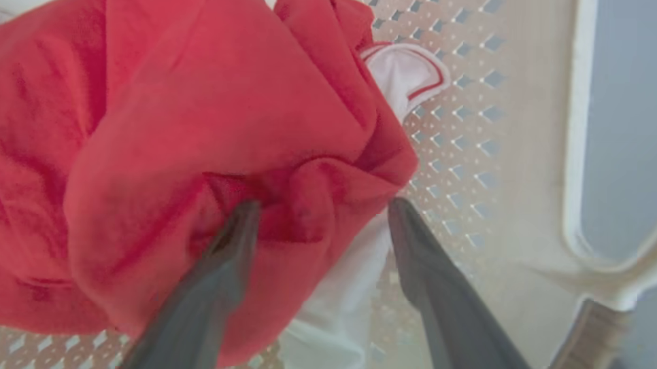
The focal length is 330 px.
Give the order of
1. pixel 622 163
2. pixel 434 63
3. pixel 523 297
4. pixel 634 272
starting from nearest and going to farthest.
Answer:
pixel 634 272
pixel 523 297
pixel 434 63
pixel 622 163

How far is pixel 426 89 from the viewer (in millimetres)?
166

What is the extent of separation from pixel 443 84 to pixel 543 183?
69 mm

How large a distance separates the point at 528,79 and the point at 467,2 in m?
0.044

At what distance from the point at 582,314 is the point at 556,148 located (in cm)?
5.5

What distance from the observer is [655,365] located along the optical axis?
0.365m

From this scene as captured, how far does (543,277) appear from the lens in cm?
11.5

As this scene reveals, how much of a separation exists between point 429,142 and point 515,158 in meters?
0.054

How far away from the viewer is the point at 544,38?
113mm

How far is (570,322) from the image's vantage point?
0.105 m

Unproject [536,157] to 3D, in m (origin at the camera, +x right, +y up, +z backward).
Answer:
(0.075, 0.010, -0.120)

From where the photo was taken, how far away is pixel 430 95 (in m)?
0.169

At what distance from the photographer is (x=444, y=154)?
167 millimetres

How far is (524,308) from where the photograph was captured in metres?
0.118

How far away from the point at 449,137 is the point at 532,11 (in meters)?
0.062

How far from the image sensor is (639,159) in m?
0.292

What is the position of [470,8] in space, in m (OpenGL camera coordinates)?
(0.059, 0.073, -0.139)

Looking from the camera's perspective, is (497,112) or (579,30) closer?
(579,30)

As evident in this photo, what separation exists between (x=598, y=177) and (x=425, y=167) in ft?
0.710

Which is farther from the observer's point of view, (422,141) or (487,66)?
(422,141)

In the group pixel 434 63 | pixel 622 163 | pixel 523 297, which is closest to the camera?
pixel 523 297

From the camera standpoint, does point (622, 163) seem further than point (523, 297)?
Yes

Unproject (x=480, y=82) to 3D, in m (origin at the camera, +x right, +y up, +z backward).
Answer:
(0.065, 0.043, -0.142)
